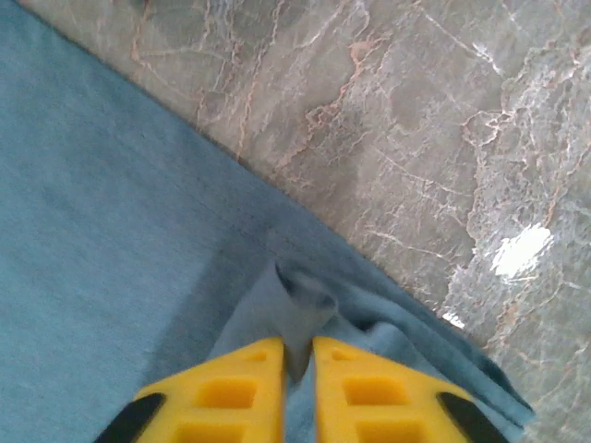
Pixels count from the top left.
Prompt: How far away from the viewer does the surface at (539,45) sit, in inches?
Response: 4.2 in.

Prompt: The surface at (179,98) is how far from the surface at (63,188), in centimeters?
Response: 5.2 cm.

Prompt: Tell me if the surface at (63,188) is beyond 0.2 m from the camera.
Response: No.

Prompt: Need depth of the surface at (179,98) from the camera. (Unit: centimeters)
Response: 11.4 cm.

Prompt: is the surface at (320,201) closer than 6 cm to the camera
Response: No.

